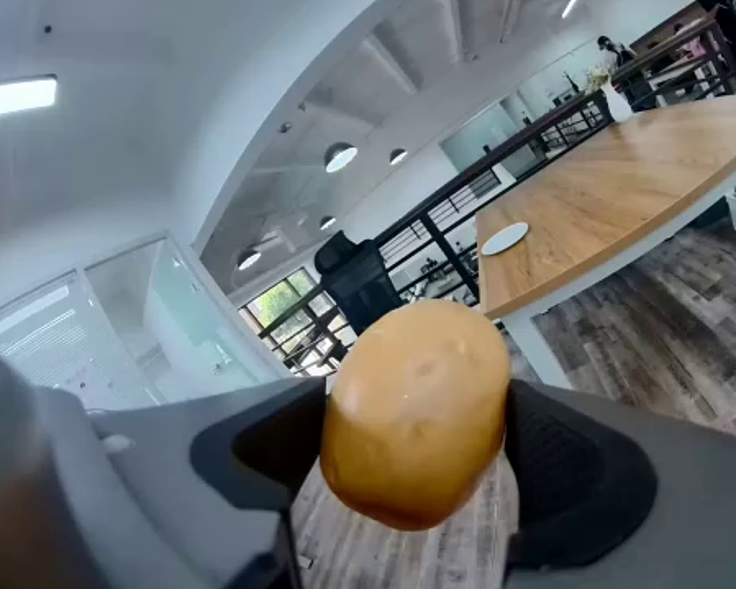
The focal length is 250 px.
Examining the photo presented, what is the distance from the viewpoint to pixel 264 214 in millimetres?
6026

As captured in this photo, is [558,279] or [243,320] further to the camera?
[243,320]

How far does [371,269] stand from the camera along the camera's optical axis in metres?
1.497

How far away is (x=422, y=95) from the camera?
5136mm

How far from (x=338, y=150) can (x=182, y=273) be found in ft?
7.736

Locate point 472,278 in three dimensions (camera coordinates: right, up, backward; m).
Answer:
(0.679, 0.098, -1.510)

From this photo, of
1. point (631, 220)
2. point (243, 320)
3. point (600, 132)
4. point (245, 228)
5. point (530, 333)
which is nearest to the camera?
point (631, 220)

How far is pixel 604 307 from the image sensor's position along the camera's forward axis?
3.065ft

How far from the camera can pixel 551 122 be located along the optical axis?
0.881 m

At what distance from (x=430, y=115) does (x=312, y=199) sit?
402.9 centimetres

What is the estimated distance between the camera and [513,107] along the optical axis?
4775 mm

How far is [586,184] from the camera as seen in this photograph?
1.630ft

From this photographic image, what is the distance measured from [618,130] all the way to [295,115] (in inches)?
179.87

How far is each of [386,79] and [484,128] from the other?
125.63 inches

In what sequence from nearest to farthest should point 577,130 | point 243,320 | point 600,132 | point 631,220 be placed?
point 631,220 < point 600,132 < point 243,320 < point 577,130

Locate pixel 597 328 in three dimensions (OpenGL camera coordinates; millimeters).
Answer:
(1092, -207, -895)

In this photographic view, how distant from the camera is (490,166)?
112.3cm

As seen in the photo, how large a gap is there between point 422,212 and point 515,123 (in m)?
6.513

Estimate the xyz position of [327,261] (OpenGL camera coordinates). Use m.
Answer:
(-0.271, 0.211, -1.626)

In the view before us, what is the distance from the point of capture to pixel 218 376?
9.626 ft

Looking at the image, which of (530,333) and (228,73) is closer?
(530,333)

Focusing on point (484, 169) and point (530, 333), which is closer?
point (530, 333)

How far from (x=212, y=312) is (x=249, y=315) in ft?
15.047
